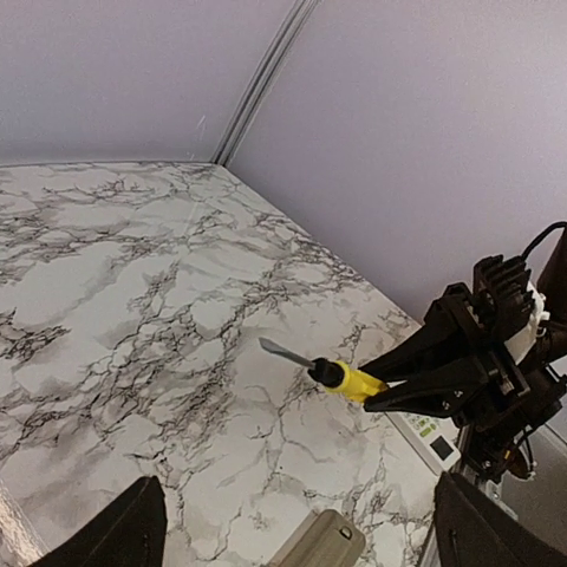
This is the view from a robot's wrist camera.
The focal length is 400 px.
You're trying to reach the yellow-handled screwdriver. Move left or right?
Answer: right
